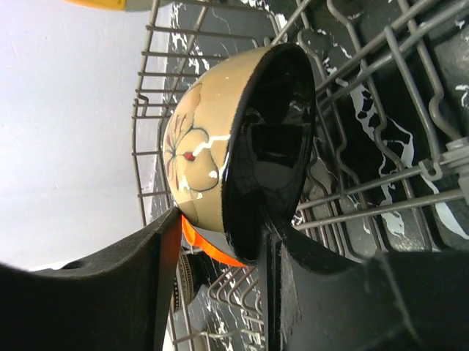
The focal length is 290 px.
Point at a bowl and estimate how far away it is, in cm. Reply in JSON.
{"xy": [238, 133], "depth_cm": 10.3}
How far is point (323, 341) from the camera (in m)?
0.061
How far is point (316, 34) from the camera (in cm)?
19.0
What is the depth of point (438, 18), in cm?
12.4
